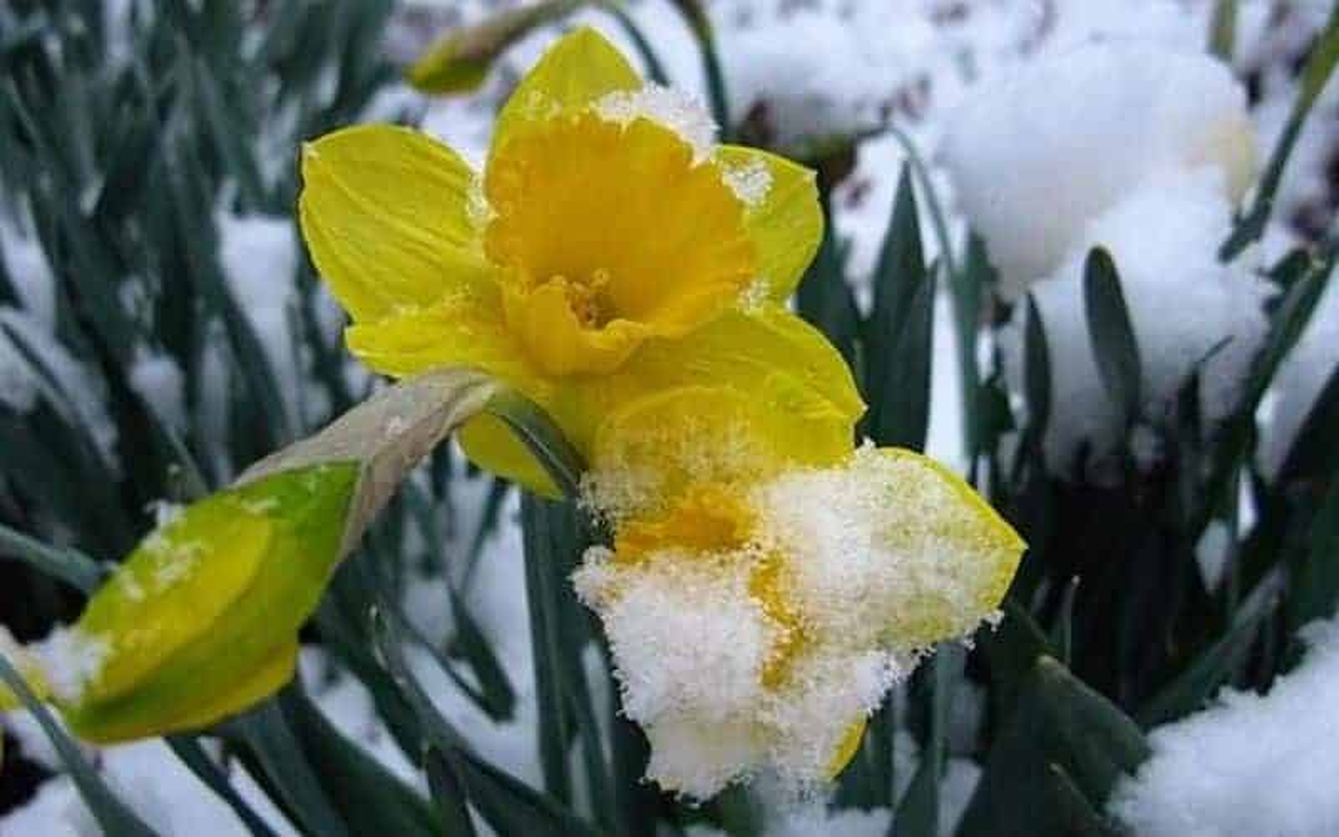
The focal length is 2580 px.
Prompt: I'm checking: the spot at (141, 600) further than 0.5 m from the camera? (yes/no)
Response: No

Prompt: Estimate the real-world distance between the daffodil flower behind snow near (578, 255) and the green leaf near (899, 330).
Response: Around 0.140 m

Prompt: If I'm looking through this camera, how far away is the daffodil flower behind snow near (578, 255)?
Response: Around 0.320 m

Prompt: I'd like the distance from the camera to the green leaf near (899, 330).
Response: Around 0.451 m

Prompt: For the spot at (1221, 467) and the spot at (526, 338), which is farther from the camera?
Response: The spot at (1221, 467)

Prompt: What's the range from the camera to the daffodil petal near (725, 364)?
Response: Around 0.321 m

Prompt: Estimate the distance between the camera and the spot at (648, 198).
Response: Around 0.315 m

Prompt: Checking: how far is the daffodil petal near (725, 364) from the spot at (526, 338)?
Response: Around 0.026 m

